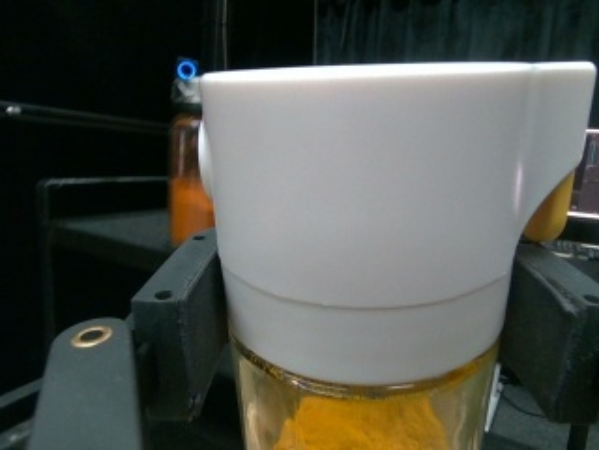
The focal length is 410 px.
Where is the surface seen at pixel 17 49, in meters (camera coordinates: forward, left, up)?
(0.930, 0.623, 0.388)

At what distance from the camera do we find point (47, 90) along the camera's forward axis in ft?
3.252

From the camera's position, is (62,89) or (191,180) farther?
(62,89)

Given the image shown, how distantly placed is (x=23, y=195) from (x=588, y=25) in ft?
6.923

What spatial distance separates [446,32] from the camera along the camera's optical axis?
6.383 feet

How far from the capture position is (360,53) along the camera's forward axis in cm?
214.3

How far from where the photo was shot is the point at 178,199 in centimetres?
25.0

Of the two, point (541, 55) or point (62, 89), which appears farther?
point (541, 55)

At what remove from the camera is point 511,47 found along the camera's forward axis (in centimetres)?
180.1

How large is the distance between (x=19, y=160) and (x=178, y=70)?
551 mm

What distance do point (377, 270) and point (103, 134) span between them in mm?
1194

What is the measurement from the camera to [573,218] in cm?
151.0

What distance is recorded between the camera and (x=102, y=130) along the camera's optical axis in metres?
1.098

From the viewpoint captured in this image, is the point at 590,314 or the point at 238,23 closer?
the point at 590,314

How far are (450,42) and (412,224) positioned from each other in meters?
2.208

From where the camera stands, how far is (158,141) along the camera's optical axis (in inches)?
49.12

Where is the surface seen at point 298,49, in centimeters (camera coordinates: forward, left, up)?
(147.0, 0.2, 63.3)

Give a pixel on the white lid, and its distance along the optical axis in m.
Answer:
(375, 216), 0.058 m
